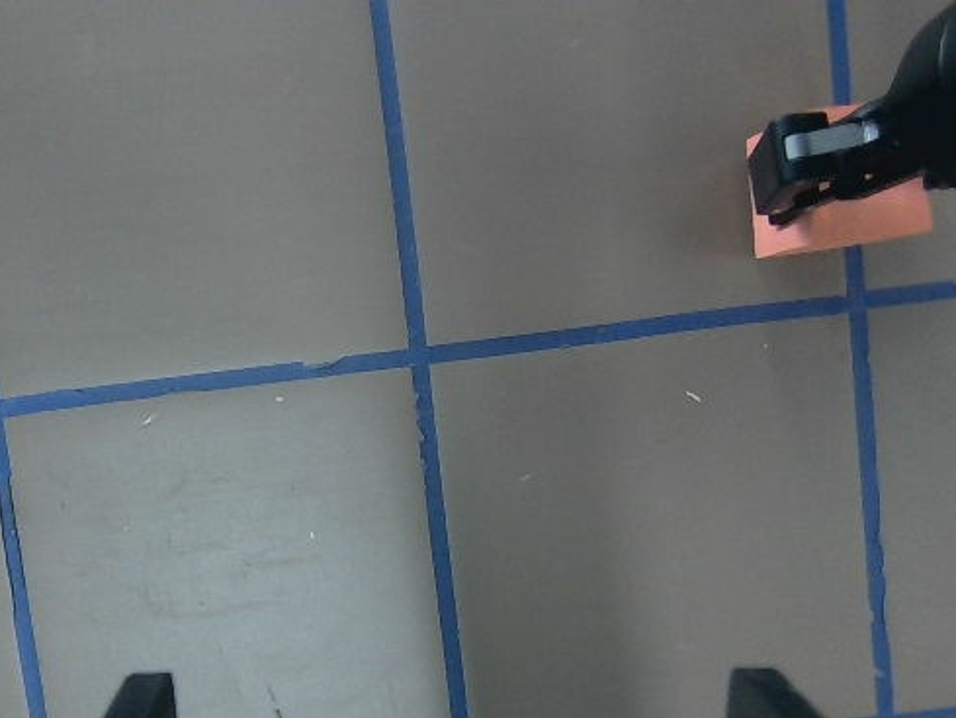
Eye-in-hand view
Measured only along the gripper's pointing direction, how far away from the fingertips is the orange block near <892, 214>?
Along the tool axis, the orange block near <892, 214> sits beyond the tool tip by 30.6 centimetres.
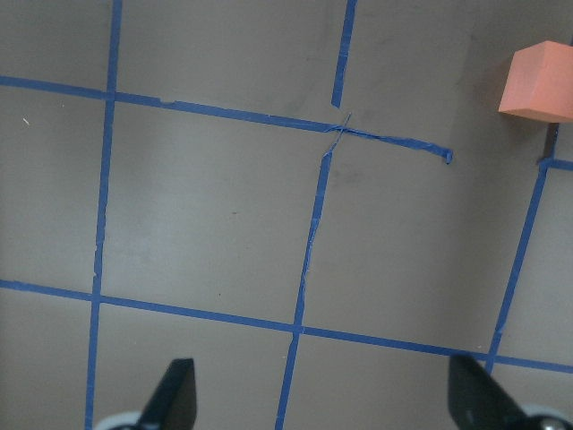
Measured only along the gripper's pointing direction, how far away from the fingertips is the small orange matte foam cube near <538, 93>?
Along the tool axis, the small orange matte foam cube near <538, 93> sits beyond the tool tip by 24.6 centimetres.
